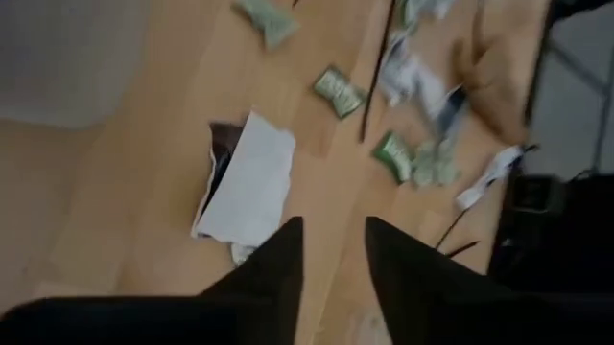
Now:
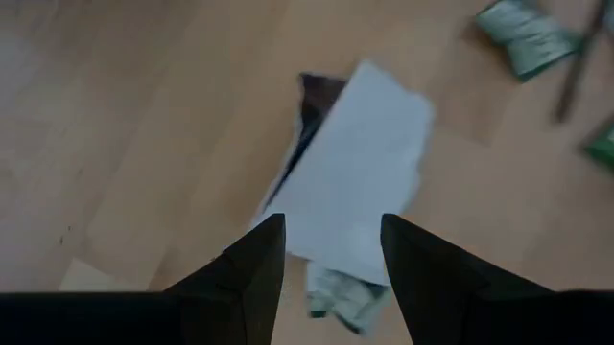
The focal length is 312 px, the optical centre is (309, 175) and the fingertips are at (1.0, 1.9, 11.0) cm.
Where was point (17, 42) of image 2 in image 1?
out of view
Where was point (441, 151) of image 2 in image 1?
[301, 164]
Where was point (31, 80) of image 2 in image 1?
out of view
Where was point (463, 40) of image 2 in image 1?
[308, 97]
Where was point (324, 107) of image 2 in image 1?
[230, 145]
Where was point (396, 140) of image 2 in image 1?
[275, 161]
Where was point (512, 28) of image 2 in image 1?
[333, 89]
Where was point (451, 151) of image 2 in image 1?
[306, 164]
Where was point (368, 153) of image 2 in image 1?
[260, 171]
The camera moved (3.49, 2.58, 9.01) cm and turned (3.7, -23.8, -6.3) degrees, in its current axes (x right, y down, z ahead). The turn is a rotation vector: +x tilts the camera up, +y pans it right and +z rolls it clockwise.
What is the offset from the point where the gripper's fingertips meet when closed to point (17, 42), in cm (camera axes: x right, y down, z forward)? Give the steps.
In image 1: out of view, so can't triangulate
Depth by eye ~ 16.5 cm
Right of the camera ~ -15.6 cm
Down from the camera ~ -7.1 cm
Offset = (right, down, depth) - fingertips = (-15.6, -7.1, 16.5) - (1.0, 1.9, 11.0) = (-16.6, -9.0, 5.5) cm
Would the fingertips close on that exact spot? no
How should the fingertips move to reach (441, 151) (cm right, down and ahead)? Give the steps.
In image 1: (301, 164)
Lens distortion: small
Without the rotation = (301, 164) rotated by (-3.7, 23.8, 6.3) degrees = (437, 191)
Disparity in y = 191 - 151 = 40 px
Pixels from centre = 191 - 175 = 16 px
Depth = (focal length * move down - pixels from centre * move ahead) / disparity = (312 * 2.58 - 16 * 9.01) / 40 = (804.96 - 144.16) / 40 = 660.8 / 40 = 16.5 cm
Right of the camera = (x - centre x) * depth / focal length = (441 - 309) * 16.5 / 312 = 7.0 cm
Down from the camera = (y - centre y) * depth / focal length = (151 - 175) * 16.5 / 312 = -1.3 cm
Offset = (right, down, depth) - fingertips = (7.0, -1.3, 16.5) - (1.0, 1.9, 11.0) = (6.0, -3.2, 5.5) cm
Would the fingertips close on that exact spot? no
